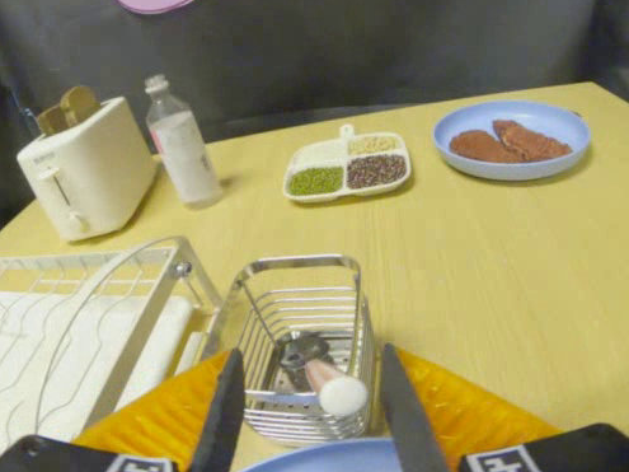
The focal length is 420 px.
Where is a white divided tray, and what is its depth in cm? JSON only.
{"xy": [334, 154], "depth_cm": 53.4}
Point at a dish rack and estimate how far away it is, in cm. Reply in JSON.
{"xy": [29, 341], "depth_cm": 34.3}
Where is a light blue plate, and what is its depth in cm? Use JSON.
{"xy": [549, 118], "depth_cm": 47.1}
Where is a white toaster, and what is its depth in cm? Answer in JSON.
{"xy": [85, 163], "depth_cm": 48.2}
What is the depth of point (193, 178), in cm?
51.2
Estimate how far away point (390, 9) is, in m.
0.671
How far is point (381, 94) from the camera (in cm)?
76.6
